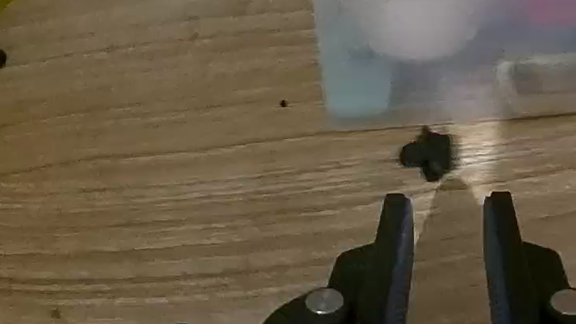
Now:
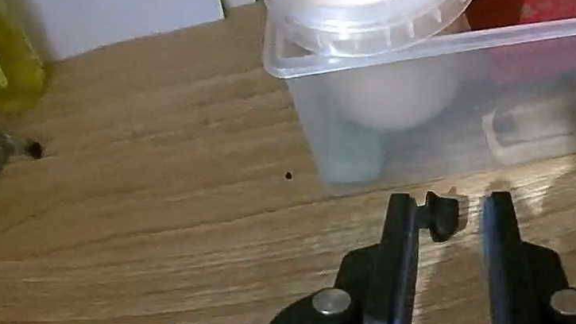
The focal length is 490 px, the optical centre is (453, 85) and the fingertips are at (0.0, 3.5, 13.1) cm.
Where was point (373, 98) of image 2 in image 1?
[398, 22]
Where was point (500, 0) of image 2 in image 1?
out of view
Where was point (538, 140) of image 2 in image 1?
[552, 93]
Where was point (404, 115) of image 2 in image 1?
[425, 47]
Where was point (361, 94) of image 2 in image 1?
[386, 16]
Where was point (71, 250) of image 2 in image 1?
[35, 173]
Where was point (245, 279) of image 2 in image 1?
[232, 214]
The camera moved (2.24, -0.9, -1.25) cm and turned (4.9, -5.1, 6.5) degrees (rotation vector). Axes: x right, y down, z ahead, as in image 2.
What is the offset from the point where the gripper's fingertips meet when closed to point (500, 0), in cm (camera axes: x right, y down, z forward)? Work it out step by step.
In image 1: out of view, so can't triangulate
Depth ≈ 19.4 cm
Right of the camera = (x − centre x) × depth / focal length = (500 − 453) × 19.4 / 490 = 1.9 cm
Down from the camera = (y − centre y) × depth / focal length = (0 − 85) × 19.4 / 490 = -3.4 cm
From the fingertips = (right, down, depth) − fingertips = (1.9, -3.4, 19.4) − (0.0, 3.5, 13.1) = (1.9, -6.9, 6.3) cm
Between the fingers? no
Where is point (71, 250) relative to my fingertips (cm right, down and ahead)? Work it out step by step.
In image 1: (35, 173)
Lens distortion: too large to triangulate
Depth ≈ 15.1 cm
Right of the camera ≈ -16.2 cm
Down from the camera ≈ 7.0 cm
From the fingertips = (right, down, depth) − fingertips = (-16.2, 7.0, 15.1) − (0.0, 3.5, 13.1) = (-16.2, 3.5, 2.0) cm
Between the fingers? no
